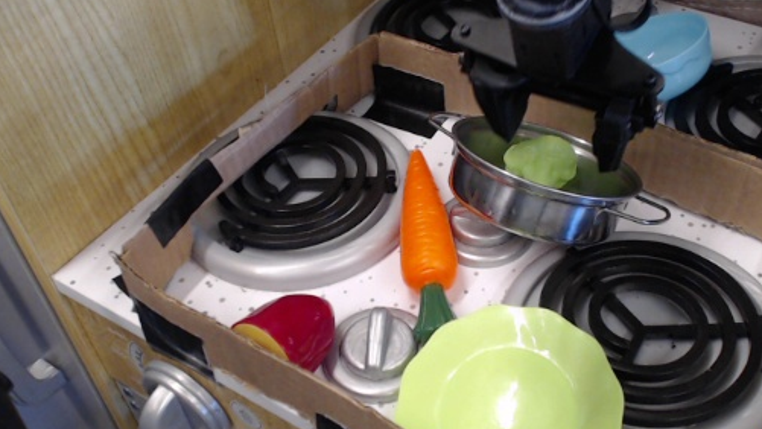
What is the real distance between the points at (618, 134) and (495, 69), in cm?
6.8
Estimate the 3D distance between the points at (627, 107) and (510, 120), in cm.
7.6
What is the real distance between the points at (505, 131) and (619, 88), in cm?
8.4
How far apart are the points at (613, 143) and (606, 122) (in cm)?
1.6
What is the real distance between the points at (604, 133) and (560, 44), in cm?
5.5
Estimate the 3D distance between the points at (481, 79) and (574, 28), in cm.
6.6
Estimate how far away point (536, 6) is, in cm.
37.8
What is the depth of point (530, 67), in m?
0.418
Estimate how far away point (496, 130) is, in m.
0.477
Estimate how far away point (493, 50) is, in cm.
42.9
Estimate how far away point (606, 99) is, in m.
0.426
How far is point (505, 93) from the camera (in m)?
0.457
